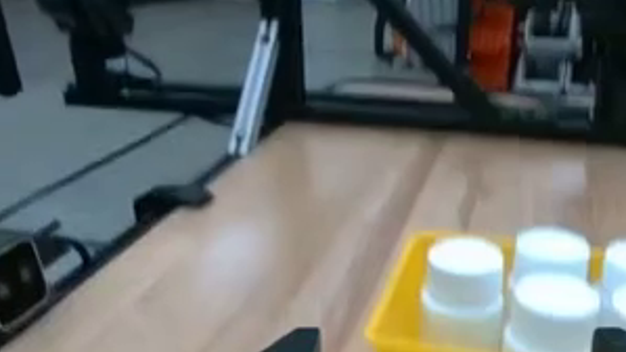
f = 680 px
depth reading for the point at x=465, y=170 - 621 mm
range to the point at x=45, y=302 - 421 mm
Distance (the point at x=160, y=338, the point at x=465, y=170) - 337 mm
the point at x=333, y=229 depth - 516 mm
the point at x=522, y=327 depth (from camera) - 279 mm
